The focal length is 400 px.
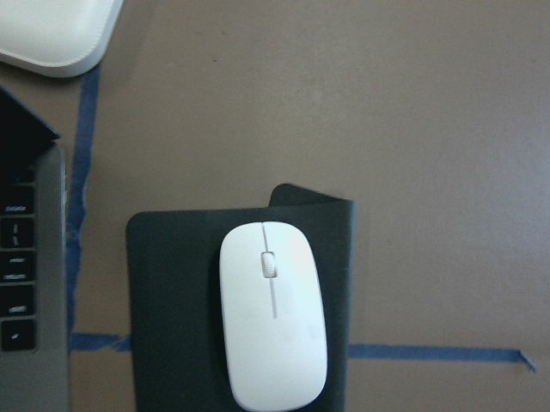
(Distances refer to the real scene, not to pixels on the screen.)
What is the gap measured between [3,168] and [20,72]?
6.2 centimetres

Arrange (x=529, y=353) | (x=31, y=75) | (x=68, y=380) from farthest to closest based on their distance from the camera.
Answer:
1. (x=529, y=353)
2. (x=31, y=75)
3. (x=68, y=380)

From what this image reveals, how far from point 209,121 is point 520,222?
0.243 metres

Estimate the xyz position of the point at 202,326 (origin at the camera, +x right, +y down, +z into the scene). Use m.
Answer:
(-0.044, 0.072, 0.243)

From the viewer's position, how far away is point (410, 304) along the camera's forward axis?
0.903 feet

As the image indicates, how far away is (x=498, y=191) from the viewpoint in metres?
0.302

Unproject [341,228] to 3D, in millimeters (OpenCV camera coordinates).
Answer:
(44, 14, 266)

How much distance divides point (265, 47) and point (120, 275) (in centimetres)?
17.8

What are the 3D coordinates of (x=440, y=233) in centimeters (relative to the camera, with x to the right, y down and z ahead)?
(11.8, 1.8, 28.7)

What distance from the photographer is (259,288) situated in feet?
0.762

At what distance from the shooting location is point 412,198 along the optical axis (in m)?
0.286

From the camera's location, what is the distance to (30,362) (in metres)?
0.216

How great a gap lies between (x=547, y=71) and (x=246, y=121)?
25.8 cm

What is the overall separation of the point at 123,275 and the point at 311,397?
5.20 inches

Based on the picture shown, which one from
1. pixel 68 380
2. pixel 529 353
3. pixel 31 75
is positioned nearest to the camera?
pixel 68 380

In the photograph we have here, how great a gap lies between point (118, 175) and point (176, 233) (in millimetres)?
50

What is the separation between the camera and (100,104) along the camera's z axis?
0.815ft

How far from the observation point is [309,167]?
27.2 cm

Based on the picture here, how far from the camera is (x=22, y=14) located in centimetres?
22.9

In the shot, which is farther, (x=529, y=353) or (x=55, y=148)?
(x=529, y=353)

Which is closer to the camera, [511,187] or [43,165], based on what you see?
[43,165]

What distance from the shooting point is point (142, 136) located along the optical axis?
251mm

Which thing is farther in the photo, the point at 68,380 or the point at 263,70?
the point at 263,70
